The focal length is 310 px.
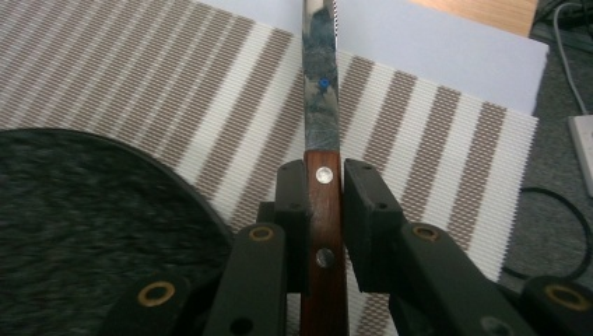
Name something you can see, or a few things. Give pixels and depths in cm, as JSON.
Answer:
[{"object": "striped placemat", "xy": [448, 161], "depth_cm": 14.1}]

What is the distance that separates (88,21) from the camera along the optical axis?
0.167 m

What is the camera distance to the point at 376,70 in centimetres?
15.5

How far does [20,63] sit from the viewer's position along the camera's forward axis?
161 millimetres

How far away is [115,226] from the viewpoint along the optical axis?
123mm

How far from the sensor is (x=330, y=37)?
4.23 inches

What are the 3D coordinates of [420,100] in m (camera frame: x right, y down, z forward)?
(0.061, -0.033, 0.150)

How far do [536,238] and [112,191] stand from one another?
98.9 cm

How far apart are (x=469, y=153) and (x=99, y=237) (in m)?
0.167

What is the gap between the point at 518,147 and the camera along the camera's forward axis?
14.3 centimetres

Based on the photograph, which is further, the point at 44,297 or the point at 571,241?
the point at 571,241

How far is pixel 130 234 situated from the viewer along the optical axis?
12.2 centimetres

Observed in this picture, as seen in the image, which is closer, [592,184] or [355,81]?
[355,81]

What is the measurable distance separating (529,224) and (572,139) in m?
0.290

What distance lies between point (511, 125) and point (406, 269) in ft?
0.399

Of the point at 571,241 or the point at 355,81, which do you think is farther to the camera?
the point at 571,241

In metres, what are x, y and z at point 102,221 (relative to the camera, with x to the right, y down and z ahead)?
(-0.079, 0.022, 0.124)

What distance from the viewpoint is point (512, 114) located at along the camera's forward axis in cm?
14.7
